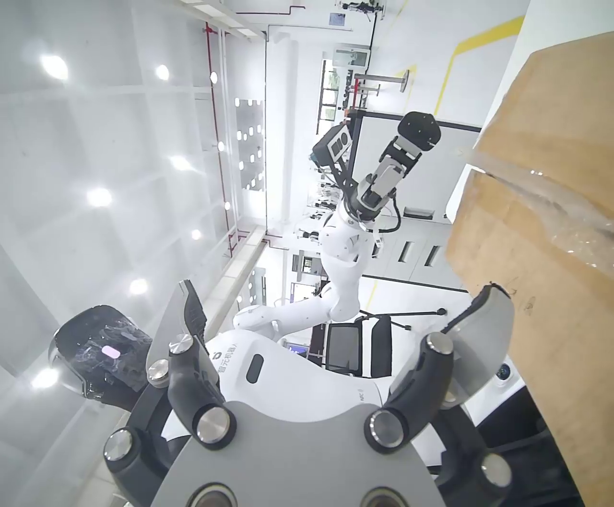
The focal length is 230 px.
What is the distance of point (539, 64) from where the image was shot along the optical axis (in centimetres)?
18.6

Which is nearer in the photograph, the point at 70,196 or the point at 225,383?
the point at 225,383

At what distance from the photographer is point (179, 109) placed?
146.47 inches

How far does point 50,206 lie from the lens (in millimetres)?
2435

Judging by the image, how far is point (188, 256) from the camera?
4.55 m

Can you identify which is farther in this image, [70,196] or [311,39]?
[311,39]

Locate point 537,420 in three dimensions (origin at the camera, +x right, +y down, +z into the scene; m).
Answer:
(0.593, 0.403, 0.540)

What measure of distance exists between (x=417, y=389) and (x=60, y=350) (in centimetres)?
64.4

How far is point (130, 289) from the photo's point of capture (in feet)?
11.69

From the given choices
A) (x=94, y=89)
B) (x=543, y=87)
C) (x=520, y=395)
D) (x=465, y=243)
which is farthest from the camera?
(x=94, y=89)

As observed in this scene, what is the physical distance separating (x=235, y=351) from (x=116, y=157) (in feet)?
12.37

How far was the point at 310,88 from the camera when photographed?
4.34 meters

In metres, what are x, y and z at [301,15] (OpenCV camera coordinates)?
(-0.007, -4.265, 3.767)

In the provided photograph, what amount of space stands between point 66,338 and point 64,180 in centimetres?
322.5

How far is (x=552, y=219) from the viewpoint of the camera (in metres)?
0.17

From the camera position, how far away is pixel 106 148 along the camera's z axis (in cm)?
285.6

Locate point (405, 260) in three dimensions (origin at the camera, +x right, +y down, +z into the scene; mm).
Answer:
(463, 19, 1044)

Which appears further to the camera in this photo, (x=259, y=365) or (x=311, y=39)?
(x=311, y=39)

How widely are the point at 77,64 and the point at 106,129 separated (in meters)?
0.74

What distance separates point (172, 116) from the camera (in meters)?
3.64

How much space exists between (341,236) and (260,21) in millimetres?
5570

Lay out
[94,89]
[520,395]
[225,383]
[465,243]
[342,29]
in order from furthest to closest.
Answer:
1. [342,29]
2. [94,89]
3. [520,395]
4. [225,383]
5. [465,243]

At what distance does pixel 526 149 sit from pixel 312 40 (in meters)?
5.34
